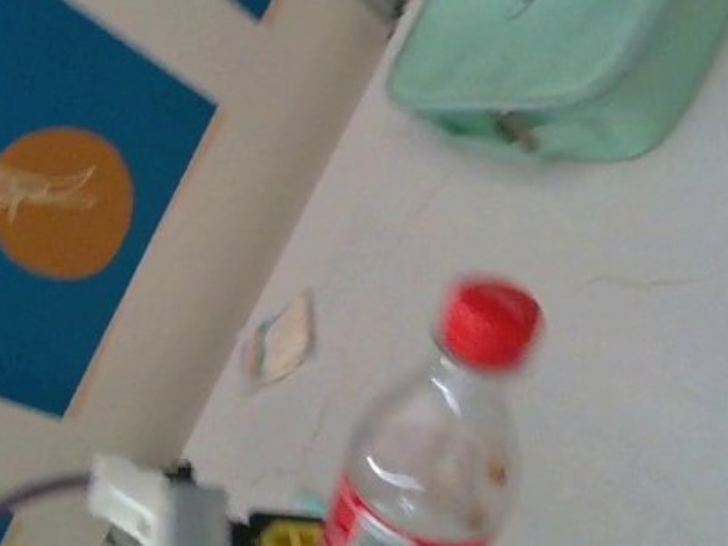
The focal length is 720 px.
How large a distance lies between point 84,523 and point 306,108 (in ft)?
1.931

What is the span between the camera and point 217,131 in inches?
33.55

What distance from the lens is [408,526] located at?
249mm

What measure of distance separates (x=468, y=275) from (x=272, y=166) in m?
0.365

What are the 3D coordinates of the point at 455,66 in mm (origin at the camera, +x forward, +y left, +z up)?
(636, -77, 175)

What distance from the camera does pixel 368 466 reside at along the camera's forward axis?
0.836 ft

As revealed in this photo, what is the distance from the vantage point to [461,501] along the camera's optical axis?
0.812 feet

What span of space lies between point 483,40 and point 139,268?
44.9cm

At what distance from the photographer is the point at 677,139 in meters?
0.561

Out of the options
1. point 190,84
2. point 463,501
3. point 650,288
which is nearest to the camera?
point 463,501

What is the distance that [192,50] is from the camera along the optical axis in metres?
0.814

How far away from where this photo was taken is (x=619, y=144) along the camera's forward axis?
56.7cm

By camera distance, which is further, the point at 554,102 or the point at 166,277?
the point at 166,277

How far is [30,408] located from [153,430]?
0.519 ft

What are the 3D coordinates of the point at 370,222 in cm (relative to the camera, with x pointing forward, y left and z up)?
(76.7, -0.5, 5.2)

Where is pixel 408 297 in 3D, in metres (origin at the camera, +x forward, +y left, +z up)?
(0.680, -0.040, -0.024)

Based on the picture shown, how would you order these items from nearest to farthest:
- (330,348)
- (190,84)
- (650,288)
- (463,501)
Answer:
(463,501)
(650,288)
(330,348)
(190,84)

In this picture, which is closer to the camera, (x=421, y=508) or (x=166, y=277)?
(x=421, y=508)

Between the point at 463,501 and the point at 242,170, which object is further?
the point at 242,170

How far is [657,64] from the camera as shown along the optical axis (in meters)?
0.532

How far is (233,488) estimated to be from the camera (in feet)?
2.391

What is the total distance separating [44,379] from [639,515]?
61.8cm

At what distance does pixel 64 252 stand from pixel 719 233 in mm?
619
